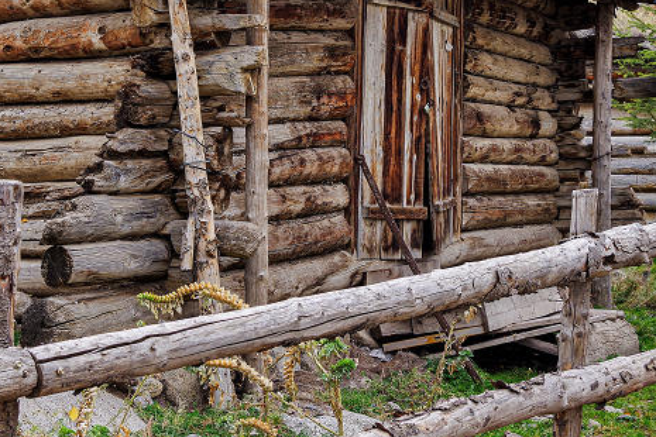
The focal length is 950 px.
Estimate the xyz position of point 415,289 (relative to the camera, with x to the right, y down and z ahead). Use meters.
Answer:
(0.33, 0.27, 3.76)

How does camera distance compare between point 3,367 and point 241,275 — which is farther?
point 241,275

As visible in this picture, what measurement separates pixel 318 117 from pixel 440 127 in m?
2.09

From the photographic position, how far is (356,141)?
355 inches

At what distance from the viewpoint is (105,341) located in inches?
111

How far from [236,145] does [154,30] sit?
3.96 feet

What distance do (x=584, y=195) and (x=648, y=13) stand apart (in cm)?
1258

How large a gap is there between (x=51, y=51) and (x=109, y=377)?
5006 millimetres

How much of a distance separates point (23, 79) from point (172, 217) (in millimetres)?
1668

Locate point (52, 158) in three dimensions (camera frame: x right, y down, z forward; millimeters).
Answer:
(-2152, -465, 7205)

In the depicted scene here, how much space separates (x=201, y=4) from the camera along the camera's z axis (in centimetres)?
719

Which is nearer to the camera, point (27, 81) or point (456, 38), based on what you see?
point (27, 81)

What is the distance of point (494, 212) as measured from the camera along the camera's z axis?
11.4m

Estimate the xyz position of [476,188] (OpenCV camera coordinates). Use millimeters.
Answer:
(1654, -356, 10957)

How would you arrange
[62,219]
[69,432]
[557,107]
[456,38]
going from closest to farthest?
[69,432] < [62,219] < [456,38] < [557,107]

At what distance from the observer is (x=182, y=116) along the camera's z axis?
684 cm

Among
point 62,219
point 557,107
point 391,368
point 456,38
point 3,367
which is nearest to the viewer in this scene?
point 3,367

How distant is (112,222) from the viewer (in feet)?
22.4

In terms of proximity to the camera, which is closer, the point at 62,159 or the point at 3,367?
the point at 3,367

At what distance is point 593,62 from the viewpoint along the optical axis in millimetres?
12999

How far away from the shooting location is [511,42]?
38.3ft

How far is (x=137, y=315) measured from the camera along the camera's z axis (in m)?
6.94

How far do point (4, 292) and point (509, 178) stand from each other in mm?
9491
